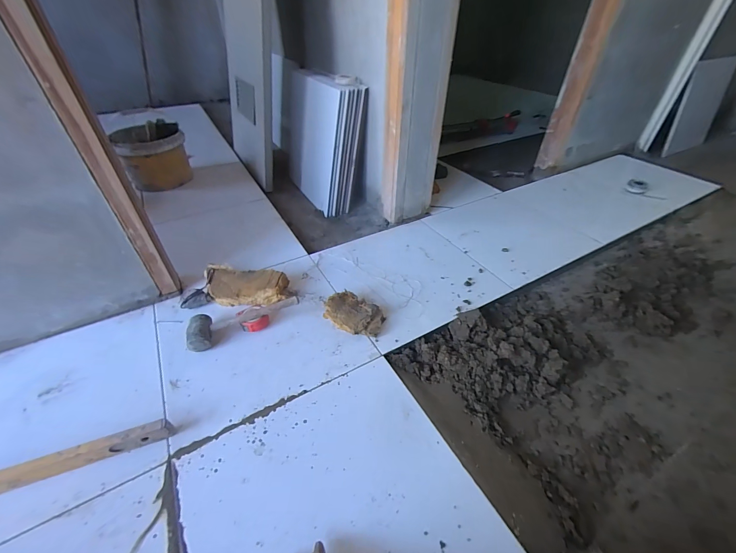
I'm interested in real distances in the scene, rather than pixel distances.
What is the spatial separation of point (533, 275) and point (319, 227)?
2.786ft

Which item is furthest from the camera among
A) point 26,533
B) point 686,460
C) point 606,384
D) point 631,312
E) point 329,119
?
point 329,119

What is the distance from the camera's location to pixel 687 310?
103.2 cm

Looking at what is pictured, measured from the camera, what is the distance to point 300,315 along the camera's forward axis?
941 millimetres

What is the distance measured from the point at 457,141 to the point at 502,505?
2359mm

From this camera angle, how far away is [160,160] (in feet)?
4.866

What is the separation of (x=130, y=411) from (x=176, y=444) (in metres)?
0.504

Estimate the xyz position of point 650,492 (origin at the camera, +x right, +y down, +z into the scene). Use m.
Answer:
(0.560, 0.428, 0.635)

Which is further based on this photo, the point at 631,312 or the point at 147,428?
the point at 631,312

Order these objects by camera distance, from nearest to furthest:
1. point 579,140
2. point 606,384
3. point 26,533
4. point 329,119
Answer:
point 26,533, point 606,384, point 329,119, point 579,140

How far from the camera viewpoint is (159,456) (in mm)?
651

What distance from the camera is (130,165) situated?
4.558 ft

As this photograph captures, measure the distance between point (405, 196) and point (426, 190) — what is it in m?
0.108

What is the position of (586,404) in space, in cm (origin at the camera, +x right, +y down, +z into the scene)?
(53.6, 31.3, 78.5)

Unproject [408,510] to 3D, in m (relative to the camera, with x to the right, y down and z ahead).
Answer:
(0.072, 0.422, 0.578)

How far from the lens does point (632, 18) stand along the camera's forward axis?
1.407 m

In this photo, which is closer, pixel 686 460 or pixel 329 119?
pixel 686 460

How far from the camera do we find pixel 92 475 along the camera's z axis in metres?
0.624

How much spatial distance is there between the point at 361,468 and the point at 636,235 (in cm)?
150.5

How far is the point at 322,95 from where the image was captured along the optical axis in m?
1.263

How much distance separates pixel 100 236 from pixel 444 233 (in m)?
1.094

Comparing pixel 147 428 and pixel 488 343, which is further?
pixel 488 343

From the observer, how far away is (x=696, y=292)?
1060 millimetres
